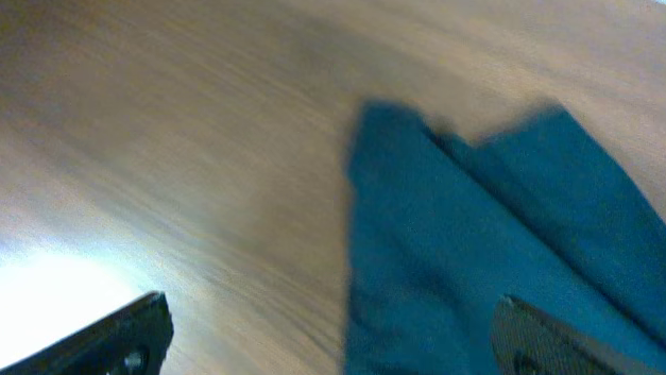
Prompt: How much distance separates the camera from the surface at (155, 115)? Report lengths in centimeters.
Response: 35.2 cm.

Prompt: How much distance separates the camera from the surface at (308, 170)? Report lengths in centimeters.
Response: 31.7 cm.

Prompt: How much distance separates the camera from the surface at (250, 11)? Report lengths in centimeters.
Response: 36.7 cm.

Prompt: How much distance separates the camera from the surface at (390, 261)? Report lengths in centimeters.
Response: 28.8 cm.

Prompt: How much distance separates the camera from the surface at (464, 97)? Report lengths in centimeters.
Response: 31.4 cm.

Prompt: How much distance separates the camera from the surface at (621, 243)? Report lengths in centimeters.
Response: 26.7 cm.

